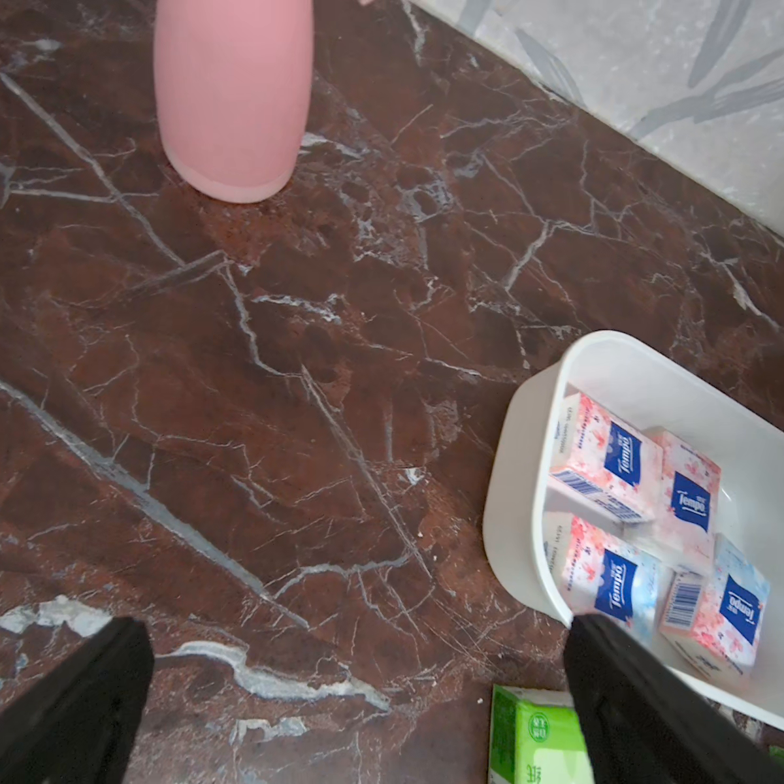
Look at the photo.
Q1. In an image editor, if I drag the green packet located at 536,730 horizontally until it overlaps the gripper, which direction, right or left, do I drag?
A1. left

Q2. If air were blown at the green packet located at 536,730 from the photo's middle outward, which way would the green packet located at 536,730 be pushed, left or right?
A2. right

